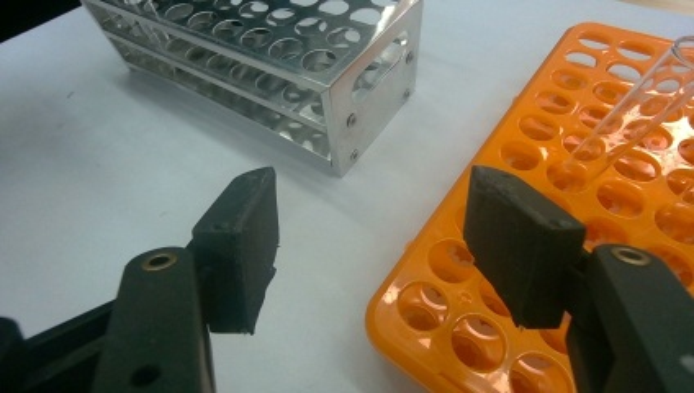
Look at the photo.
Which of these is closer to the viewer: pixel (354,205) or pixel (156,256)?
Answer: pixel (156,256)
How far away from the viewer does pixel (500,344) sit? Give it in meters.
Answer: 0.125 metres
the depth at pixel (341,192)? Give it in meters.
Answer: 0.228 metres
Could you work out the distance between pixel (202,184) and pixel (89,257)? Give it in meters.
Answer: 0.080 metres
